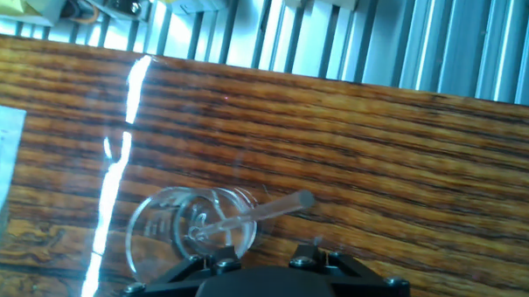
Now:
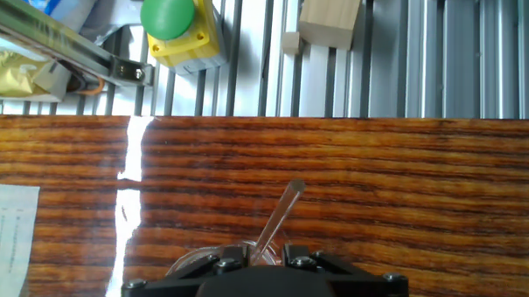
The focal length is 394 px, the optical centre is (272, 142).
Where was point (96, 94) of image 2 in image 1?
[90, 24]
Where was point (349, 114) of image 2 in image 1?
[343, 76]
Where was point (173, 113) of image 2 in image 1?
[165, 54]
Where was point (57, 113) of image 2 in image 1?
[49, 38]
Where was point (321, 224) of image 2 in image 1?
[299, 183]
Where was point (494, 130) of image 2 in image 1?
[486, 111]
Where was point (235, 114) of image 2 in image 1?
[228, 63]
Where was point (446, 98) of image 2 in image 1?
[444, 72]
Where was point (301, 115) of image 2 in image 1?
[294, 72]
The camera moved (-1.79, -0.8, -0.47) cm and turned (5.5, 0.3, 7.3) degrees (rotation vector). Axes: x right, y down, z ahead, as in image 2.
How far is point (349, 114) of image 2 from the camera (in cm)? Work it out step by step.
Match in image 1: (343, 76)
Lens distortion: small
Corrected for the turn = (343, 76) rotated by (-5.5, -0.3, -7.3) degrees = (334, 106)
Parallax in x = 334 - 349 = -15 px
Pixels from centre = 334 - 272 = 62 px
Depth = (focal length × move right - pixels from centre × move ahead) / parallax = (394 × (-1.79) - 62 × (-0.47)) / (-15) = (-705.26 - (-29.14)) / (-15) = -676.12 / (-15) = 45.1 cm
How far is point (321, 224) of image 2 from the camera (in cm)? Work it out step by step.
Match in image 1: (299, 183)
Lens distortion: small
Corrected for the turn = (299, 183) rotated by (-5.5, -0.3, -7.3) degrees = (305, 218)
Parallax in x = 305 - 321 = -16 px
Pixels from centre = 305 - 272 = 33 px
Depth = (focal length × move right - pixels from centre × move ahead) / parallax = (394 × (-1.79) - 33 × (-0.47)) / (-16) = (-705.26 - (-15.51)) / (-16) = -689.75 / (-16) = 43.1 cm
